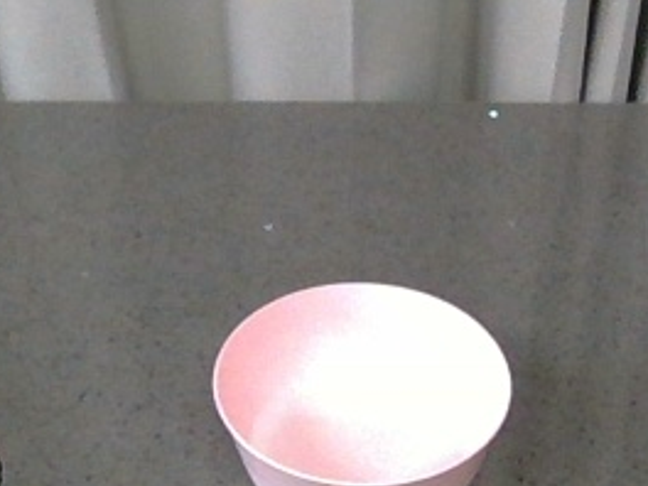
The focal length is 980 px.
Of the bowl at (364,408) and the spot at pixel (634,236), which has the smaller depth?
The bowl at (364,408) is nearer.
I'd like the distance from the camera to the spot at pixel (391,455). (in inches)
About 16.6 in from the camera.
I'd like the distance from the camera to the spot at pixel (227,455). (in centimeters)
Its depth is about 42.1 cm.
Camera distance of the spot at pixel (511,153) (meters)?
0.659 m or so.
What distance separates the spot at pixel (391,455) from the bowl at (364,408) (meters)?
roughly 0.032 m
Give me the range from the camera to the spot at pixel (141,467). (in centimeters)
Roughly 41.4 cm.
